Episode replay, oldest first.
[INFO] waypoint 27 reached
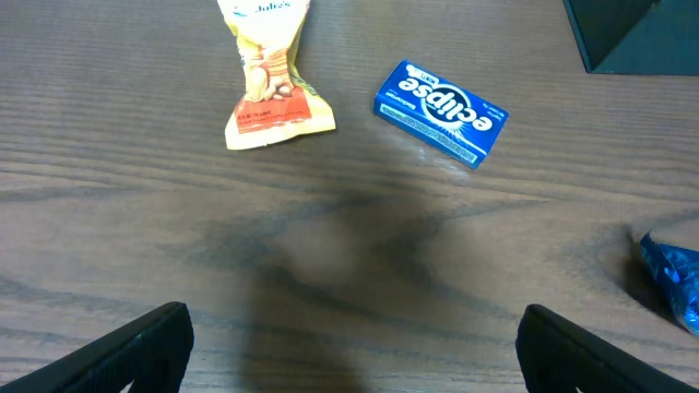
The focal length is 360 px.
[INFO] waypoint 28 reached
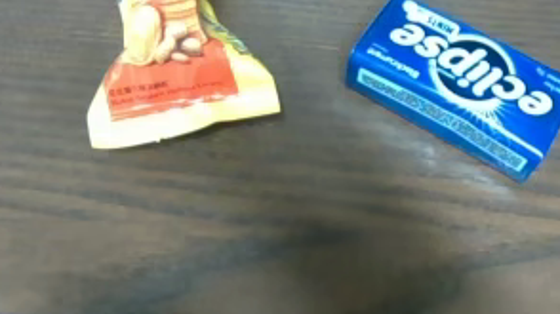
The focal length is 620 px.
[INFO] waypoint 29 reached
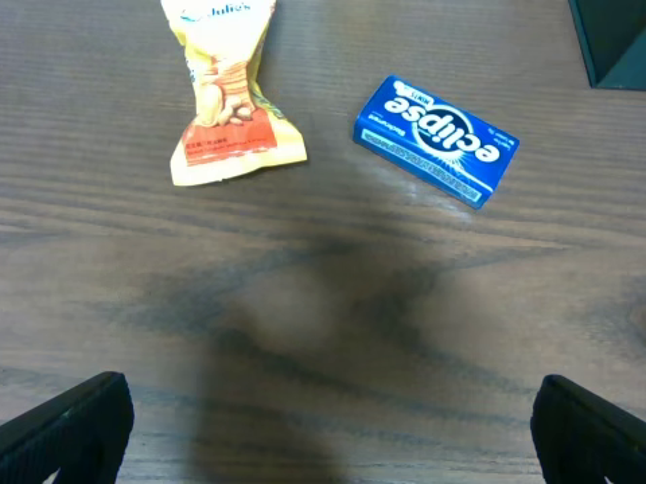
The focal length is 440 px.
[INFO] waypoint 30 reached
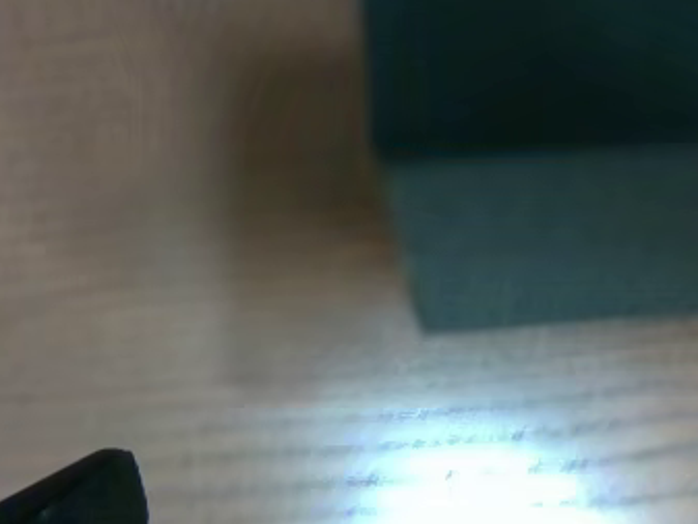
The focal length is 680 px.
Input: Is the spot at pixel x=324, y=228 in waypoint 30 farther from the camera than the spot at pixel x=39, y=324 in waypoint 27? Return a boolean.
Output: False
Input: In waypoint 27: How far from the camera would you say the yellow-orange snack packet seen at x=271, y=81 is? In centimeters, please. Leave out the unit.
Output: 21.0
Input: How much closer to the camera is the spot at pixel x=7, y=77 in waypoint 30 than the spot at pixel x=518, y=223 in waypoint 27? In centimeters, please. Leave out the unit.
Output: 5.0
